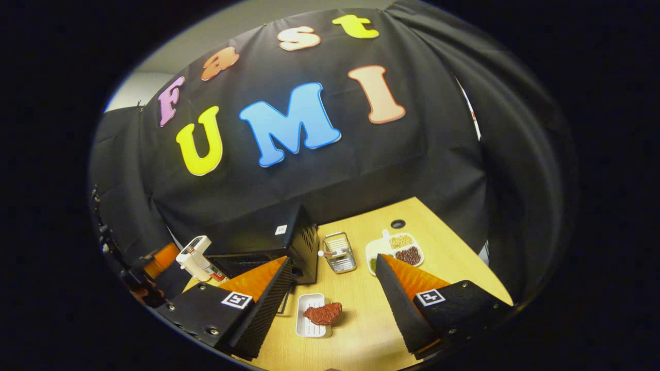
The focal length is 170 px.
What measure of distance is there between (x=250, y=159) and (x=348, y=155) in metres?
0.402

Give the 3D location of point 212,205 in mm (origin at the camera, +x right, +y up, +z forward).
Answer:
(-578, -89, 653)

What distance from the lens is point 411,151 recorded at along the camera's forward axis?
609 mm

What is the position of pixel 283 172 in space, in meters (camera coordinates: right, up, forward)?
(-0.190, 0.075, 0.643)

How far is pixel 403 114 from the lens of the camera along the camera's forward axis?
55.9 centimetres

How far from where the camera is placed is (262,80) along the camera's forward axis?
0.503 m

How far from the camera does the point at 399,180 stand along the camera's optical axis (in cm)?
65.4

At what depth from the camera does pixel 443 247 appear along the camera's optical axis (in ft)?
1.183

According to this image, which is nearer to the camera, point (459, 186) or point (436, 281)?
point (436, 281)

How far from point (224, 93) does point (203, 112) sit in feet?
0.461

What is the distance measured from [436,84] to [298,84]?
58.4cm

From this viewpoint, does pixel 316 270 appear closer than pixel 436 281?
No

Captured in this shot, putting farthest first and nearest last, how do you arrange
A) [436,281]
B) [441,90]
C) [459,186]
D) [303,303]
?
[459,186]
[441,90]
[303,303]
[436,281]

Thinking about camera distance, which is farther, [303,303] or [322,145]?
[322,145]

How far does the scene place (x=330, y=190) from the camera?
670 mm

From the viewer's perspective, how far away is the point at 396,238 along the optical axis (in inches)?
18.31

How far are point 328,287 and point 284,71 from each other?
89.4cm

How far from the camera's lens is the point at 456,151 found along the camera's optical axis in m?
0.535

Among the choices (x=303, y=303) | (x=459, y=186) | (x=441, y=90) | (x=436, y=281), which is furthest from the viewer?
(x=459, y=186)

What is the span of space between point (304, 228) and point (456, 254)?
18.18 inches

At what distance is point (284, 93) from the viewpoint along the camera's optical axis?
1.752ft

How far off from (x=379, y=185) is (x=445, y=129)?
0.406 meters

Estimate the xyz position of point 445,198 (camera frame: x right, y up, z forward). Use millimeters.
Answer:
(515, -45, 616)
